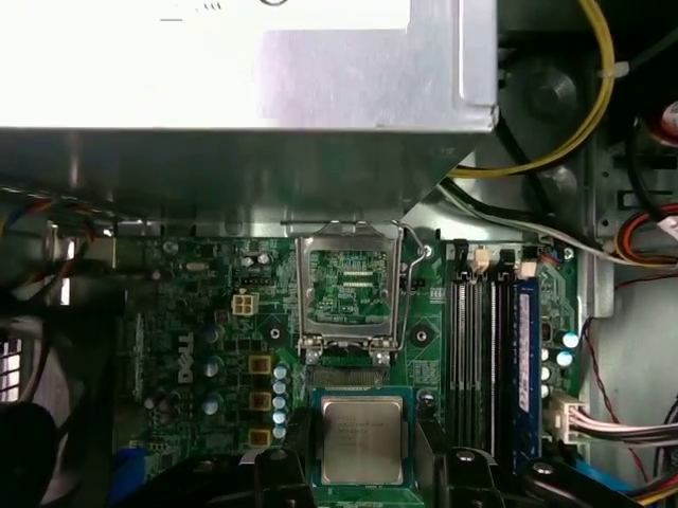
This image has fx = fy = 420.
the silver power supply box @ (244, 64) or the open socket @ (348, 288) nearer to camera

the silver power supply box

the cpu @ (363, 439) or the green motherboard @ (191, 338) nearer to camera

the cpu

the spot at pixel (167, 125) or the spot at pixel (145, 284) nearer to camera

the spot at pixel (167, 125)

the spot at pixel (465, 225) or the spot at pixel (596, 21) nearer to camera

the spot at pixel (596, 21)

